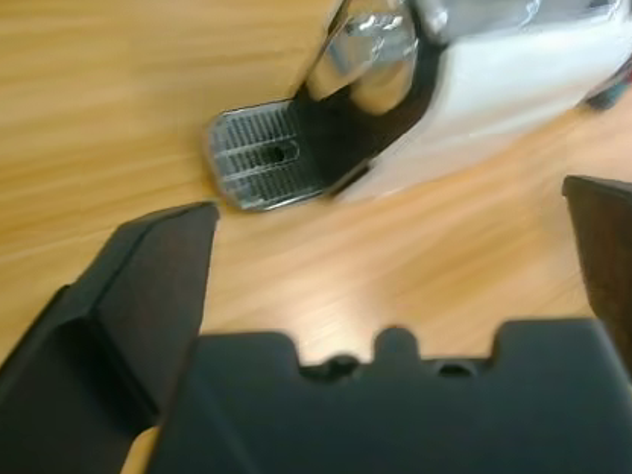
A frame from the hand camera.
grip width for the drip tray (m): 0.08
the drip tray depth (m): 0.36
